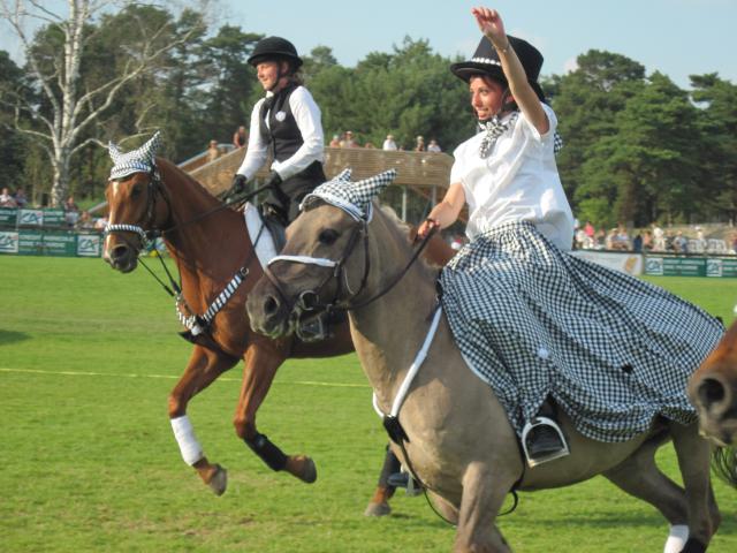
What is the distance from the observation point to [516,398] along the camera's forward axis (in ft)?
17.2

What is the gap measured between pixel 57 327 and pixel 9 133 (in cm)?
5006

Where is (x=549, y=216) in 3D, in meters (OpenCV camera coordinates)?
(0.95, -0.32, 5.88)

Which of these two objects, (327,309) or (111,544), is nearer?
(327,309)

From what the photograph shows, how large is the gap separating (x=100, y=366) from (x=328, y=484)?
24.2 ft

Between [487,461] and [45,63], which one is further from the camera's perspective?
[45,63]

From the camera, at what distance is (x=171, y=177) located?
8516mm

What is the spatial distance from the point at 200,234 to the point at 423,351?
3636 mm

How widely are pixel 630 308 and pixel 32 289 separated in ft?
72.3

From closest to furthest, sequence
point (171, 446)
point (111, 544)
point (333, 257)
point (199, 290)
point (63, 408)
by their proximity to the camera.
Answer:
point (333, 257), point (111, 544), point (199, 290), point (171, 446), point (63, 408)

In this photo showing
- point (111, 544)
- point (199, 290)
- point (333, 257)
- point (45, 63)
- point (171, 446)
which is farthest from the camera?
point (45, 63)

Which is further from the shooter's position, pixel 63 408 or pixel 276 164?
pixel 63 408

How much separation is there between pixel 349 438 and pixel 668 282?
2889cm

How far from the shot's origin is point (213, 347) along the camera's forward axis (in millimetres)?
8250

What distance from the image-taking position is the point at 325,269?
187 inches

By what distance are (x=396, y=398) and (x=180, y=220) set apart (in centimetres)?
376

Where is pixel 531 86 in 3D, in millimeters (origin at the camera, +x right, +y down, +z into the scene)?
(843, -981, 5836)

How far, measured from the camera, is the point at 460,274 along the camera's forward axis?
5555 millimetres

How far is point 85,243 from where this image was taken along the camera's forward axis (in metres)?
39.3

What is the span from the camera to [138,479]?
851 centimetres

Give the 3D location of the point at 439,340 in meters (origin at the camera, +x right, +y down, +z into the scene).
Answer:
(0.33, 0.30, 5.22)

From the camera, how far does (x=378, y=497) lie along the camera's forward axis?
25.6 ft

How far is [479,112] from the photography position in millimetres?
5961
